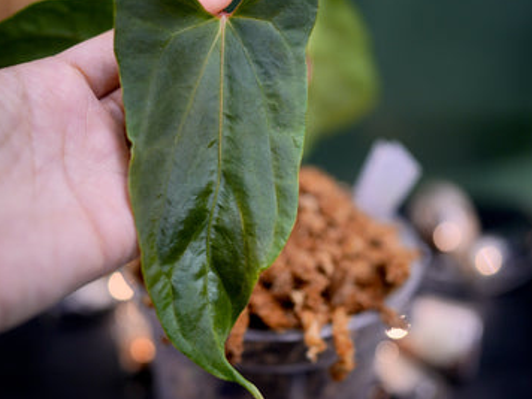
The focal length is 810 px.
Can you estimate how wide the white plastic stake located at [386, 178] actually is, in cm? 2.4
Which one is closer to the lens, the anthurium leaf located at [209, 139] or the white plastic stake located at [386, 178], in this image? anthurium leaf
